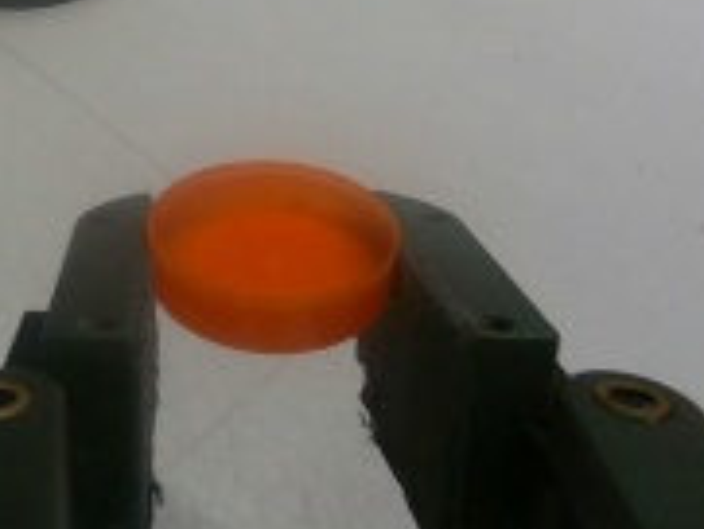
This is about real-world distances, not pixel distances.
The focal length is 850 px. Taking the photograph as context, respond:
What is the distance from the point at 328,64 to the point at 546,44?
0.070 meters

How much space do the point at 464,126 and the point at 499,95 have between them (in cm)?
2.0

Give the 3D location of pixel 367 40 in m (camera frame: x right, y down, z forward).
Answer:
(0.004, -0.064, 0.244)

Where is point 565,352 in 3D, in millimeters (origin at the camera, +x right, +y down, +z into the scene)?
(43, 18, 187)

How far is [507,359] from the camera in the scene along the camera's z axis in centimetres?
7.1

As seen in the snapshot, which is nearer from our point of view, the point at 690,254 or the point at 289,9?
the point at 690,254

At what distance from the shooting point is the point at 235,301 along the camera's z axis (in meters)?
0.077

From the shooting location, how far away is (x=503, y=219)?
0.208m

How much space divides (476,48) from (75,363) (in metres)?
0.210

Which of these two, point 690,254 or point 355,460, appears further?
point 690,254

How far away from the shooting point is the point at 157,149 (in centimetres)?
19.6

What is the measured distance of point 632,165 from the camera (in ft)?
0.762

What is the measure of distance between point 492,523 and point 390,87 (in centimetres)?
17.1

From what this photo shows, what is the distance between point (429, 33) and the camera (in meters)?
0.253

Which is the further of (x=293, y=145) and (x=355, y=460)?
(x=293, y=145)

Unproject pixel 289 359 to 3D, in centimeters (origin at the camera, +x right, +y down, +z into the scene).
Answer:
(-1.3, 1.9, 16.8)

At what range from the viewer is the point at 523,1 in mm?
274

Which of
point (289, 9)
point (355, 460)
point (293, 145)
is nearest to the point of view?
point (355, 460)

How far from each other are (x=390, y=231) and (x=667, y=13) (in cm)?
23.6

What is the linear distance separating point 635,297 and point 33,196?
5.31 inches

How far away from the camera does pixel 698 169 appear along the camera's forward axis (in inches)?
9.36

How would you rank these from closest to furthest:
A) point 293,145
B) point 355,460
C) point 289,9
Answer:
point 355,460
point 293,145
point 289,9

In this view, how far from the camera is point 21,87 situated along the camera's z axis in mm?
199
